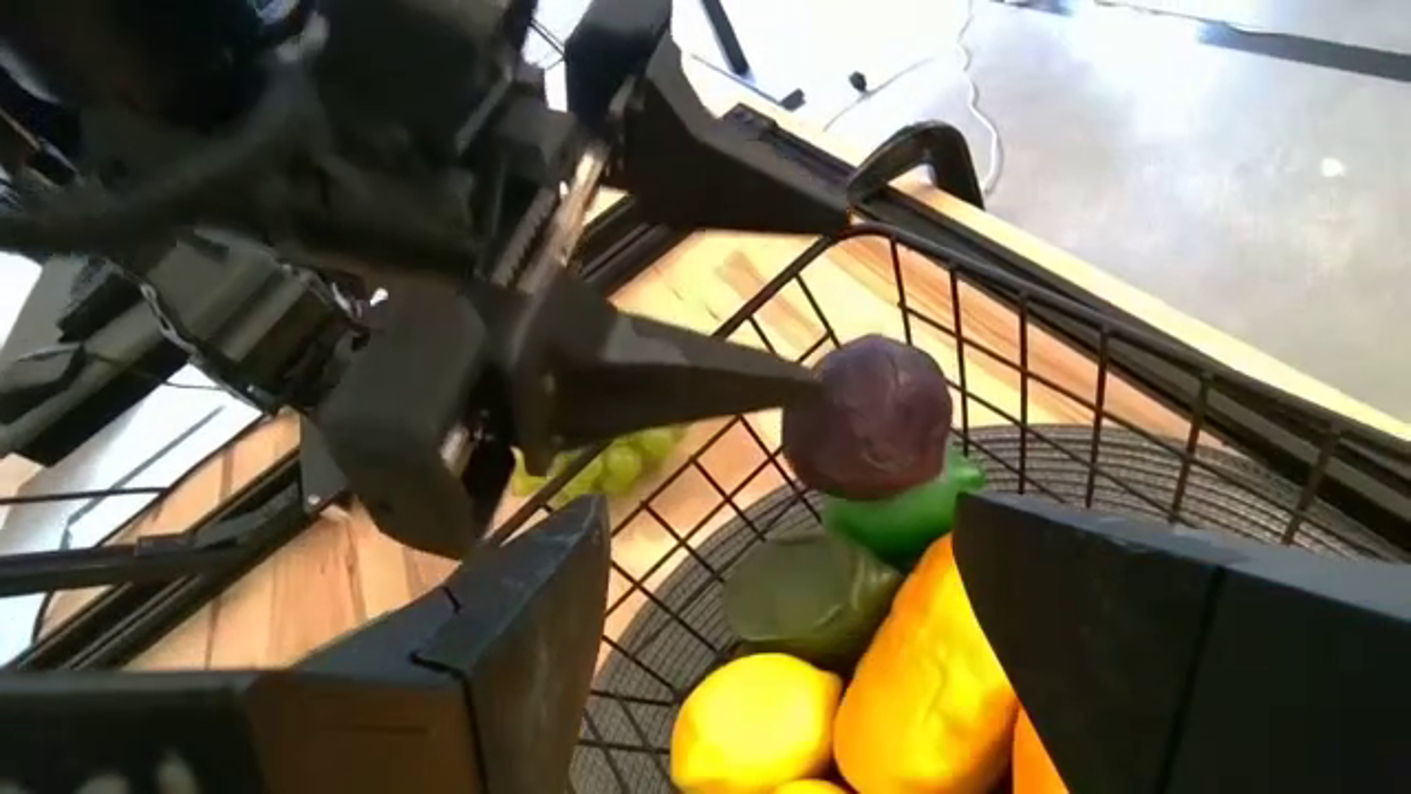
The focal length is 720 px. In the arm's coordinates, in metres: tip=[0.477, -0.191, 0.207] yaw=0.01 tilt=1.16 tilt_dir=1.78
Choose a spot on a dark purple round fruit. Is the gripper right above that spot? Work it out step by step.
Dark purple round fruit: pixel (874, 420)
Where the gripper would land: below the picture
Gap right in the picture ~ -0.001 m
Gap up in the picture ~ 0.105 m
Picture right, in the arm's axes = (cos(yaw), sin(yaw)) = (cos(0.01), sin(0.01)) = (1.000, 0.010)
Picture up, in the arm's axes = (-sin(yaw), cos(yaw)) = (-0.010, 1.000)
Move = gap right * picture right + gap up * picture up = -0.001 * (1.000, 0.010) + 0.105 * (-0.010, 1.000) = (-0.002, 0.105) m
Goal = tip + move = (0.477, -0.191) + (-0.002, 0.105) = (0.475, -0.086) m
Length of the move = sqrt((-0.002)**2 + 0.105**2) = 0.105 m
Lined up (within 0.02 m)? 0.105 >= 0.02, so no
